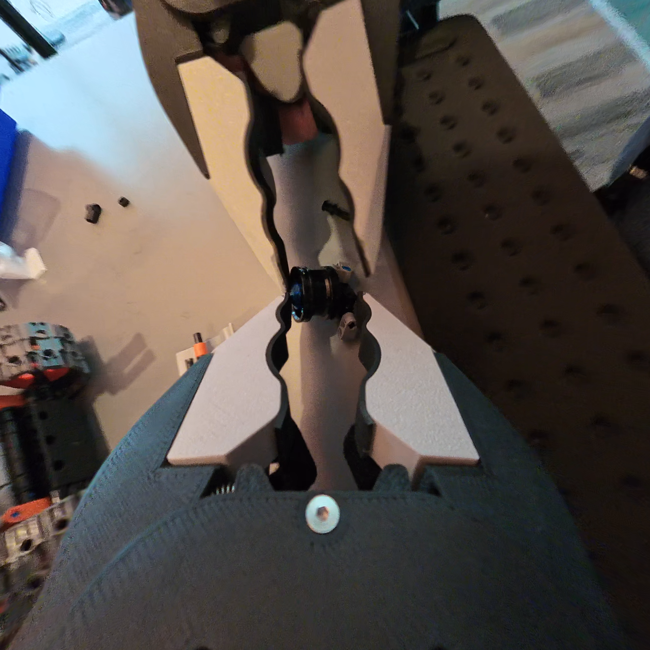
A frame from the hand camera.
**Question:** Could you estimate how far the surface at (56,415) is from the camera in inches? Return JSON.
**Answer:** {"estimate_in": 6.6}

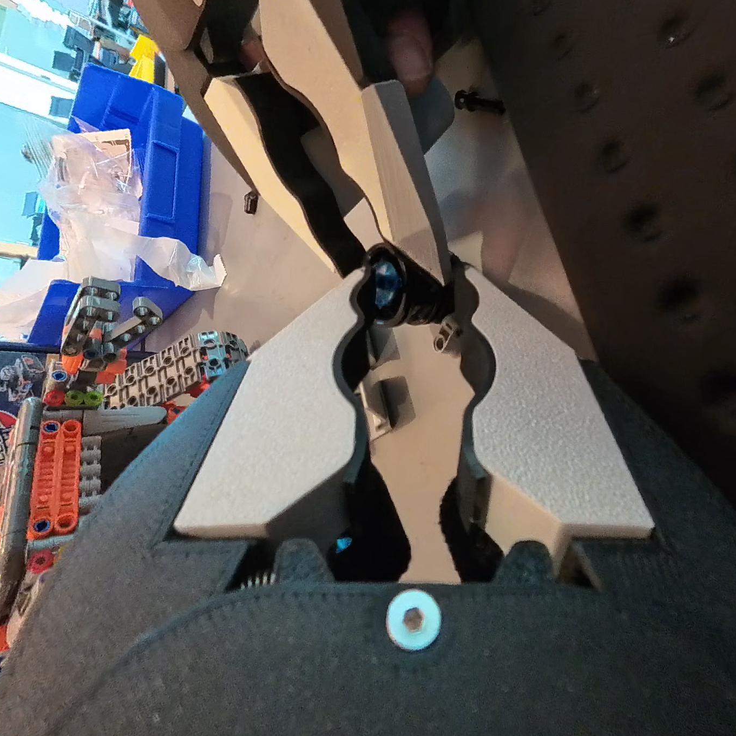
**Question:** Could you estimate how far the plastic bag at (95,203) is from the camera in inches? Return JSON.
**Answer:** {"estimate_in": 13.9}

